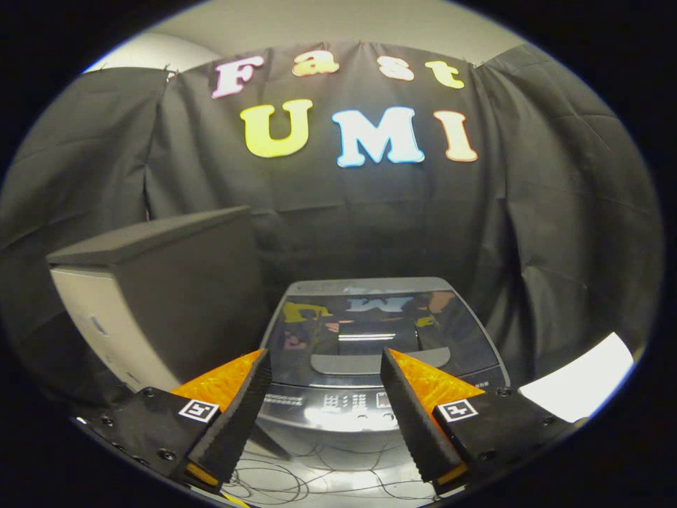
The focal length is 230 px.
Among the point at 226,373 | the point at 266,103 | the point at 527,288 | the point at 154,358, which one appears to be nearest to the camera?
the point at 226,373

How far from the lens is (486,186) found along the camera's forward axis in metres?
0.84

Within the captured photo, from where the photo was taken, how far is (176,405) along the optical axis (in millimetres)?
55

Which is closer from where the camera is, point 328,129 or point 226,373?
point 226,373

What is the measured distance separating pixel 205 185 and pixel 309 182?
444 mm

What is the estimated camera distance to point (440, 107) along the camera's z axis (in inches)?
30.04

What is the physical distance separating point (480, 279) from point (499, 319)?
0.26 metres

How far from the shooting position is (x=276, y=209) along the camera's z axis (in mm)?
900

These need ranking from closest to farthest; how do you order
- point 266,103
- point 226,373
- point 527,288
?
point 226,373 < point 527,288 < point 266,103

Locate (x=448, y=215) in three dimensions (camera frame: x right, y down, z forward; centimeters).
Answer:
(45.7, -18.7, 87.7)

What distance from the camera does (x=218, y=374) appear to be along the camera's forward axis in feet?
0.32

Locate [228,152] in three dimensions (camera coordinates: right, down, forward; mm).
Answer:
(-460, -505, 815)

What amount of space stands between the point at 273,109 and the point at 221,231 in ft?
2.85

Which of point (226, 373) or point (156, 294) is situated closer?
point (226, 373)

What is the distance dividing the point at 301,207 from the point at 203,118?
0.70 meters

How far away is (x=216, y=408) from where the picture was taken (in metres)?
0.06

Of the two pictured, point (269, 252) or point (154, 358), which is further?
point (269, 252)

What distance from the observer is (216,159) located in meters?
0.81

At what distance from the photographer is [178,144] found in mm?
717

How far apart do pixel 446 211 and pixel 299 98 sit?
85.7 centimetres

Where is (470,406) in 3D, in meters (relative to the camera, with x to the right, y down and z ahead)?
(0.054, 0.069, 0.061)

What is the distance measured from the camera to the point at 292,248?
93.3 cm

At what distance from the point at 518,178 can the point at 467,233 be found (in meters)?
0.40
